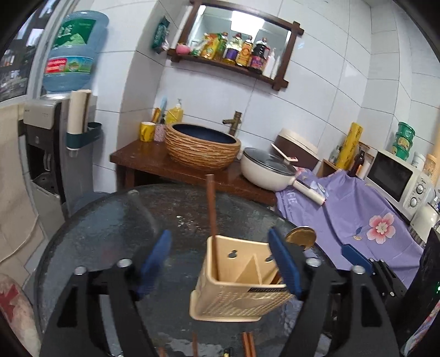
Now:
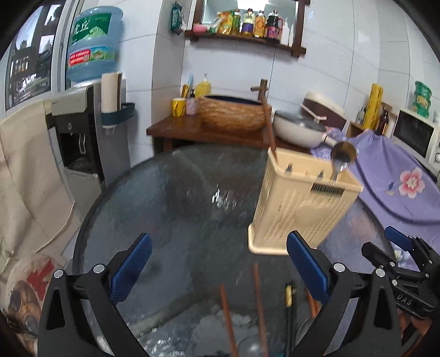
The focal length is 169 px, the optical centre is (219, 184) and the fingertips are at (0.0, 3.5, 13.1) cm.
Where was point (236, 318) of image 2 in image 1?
out of view
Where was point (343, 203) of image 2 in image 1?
[283, 297]
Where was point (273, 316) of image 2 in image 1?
out of view
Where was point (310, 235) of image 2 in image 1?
[252, 311]
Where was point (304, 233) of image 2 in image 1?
[245, 310]
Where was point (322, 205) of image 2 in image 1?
[262, 298]
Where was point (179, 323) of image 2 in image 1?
out of view
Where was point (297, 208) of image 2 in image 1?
[235, 299]
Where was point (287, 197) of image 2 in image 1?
[221, 293]
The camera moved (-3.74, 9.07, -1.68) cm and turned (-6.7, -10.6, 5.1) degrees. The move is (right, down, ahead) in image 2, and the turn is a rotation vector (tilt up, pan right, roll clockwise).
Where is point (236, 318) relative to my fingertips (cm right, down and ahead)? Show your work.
Match in image 1: out of view, so can't triangulate
Depth by eye ≈ 17.1 cm
Right of the camera ≈ 2.2 cm
Down from the camera ≈ 17.8 cm
From the fingertips = (right, down, depth) - fingertips = (2.2, 17.8, 17.1) - (0.0, 3.5, 13.1) = (2.2, 14.3, 4.0) cm
Between the fingers? no
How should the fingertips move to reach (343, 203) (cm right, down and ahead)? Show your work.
Match in image 1: (283, 297)
Lens distortion: too large to triangulate
Depth by eye ≈ 19.0 cm
Right of the camera ≈ 17.5 cm
Down from the camera ≈ 2.7 cm
From the fingertips = (right, down, depth) - fingertips = (17.5, 2.7, 19.0) - (0.0, 3.5, 13.1) = (17.5, -0.8, 5.9) cm
Between the fingers? no
